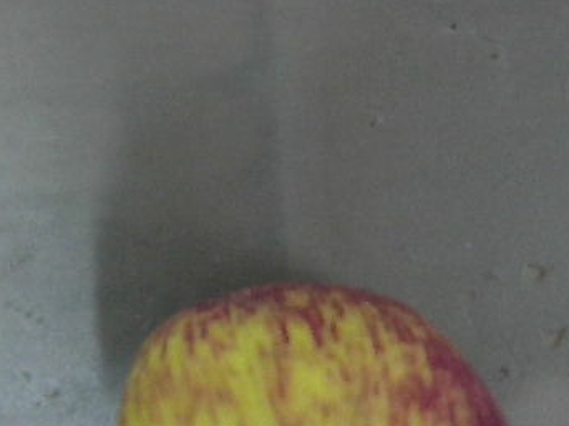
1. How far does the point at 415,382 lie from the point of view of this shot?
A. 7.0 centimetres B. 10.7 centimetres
B
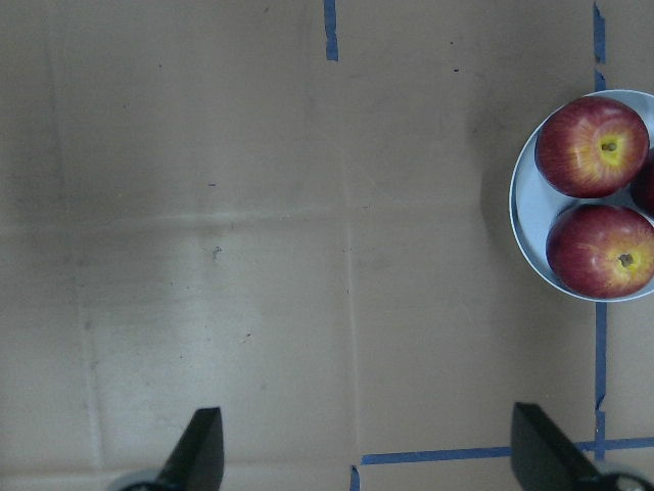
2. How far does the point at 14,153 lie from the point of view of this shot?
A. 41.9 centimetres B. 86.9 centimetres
A
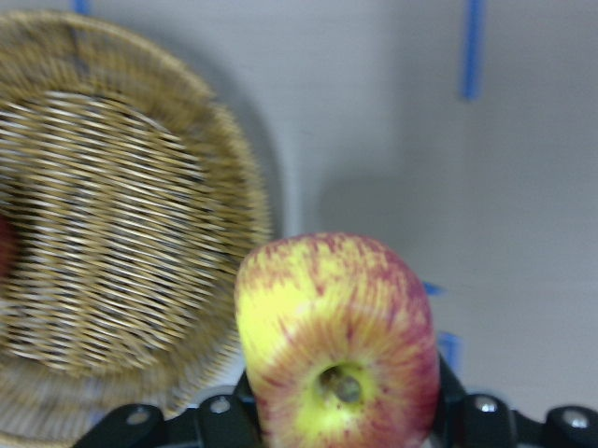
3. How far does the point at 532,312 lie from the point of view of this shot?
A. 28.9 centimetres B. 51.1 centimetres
A
